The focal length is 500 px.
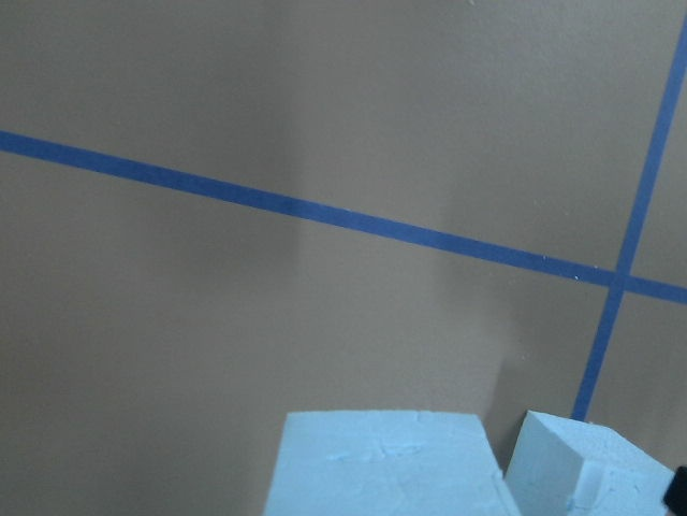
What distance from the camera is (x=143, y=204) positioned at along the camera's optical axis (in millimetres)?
264

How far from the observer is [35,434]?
274mm

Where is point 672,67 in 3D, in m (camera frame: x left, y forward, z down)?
(-0.191, 0.287, -0.112)

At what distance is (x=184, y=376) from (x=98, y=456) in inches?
2.60

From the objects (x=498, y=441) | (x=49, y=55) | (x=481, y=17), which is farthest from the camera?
(x=498, y=441)

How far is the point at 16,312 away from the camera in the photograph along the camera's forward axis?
264 millimetres

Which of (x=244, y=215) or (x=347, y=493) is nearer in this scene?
(x=347, y=493)

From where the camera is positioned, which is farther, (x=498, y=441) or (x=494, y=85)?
(x=498, y=441)

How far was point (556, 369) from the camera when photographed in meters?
0.308

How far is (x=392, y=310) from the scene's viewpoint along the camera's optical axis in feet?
0.951

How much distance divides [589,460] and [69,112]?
0.316 metres

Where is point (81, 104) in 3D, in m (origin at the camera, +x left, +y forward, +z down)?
(0.134, 0.253, -0.079)

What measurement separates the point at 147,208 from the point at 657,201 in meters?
0.295

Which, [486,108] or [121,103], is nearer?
[121,103]

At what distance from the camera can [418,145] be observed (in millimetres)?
277

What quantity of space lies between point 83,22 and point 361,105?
0.146 metres

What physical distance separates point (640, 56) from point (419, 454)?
27.2 centimetres

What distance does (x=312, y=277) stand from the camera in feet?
0.921

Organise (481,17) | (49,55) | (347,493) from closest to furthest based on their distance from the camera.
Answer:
(347,493), (49,55), (481,17)

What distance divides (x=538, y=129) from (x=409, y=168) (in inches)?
3.05

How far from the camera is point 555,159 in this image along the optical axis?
28.7 cm

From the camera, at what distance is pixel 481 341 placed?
0.982 ft

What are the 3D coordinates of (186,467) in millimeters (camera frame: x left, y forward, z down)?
(91, 288, 119)
